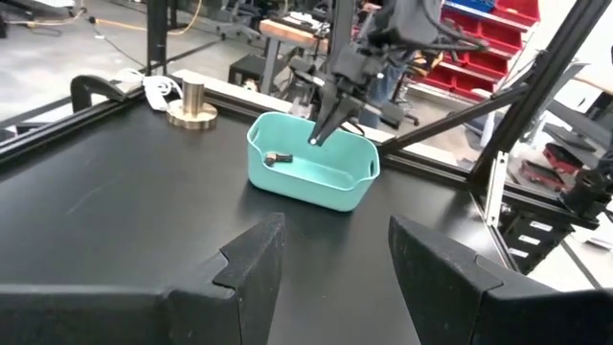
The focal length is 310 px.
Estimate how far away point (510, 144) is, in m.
0.730
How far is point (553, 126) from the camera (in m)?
3.498
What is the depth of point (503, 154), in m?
0.746
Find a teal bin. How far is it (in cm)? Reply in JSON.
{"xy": [348, 149], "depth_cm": 64.0}
